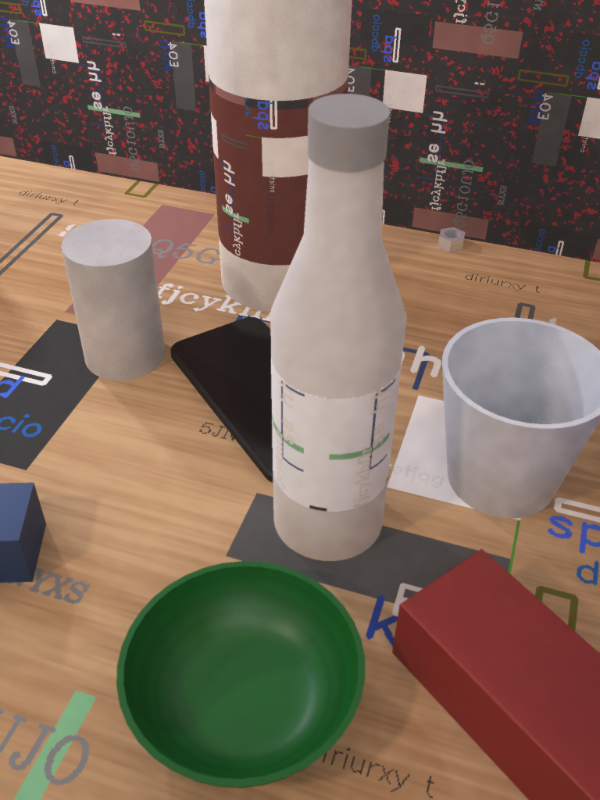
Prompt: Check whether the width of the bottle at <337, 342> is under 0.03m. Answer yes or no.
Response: no

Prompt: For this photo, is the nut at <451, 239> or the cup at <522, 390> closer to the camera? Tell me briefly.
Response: The cup, by the look of it.

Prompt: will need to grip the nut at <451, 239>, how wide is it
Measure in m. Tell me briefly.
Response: I'd say 0.019m.

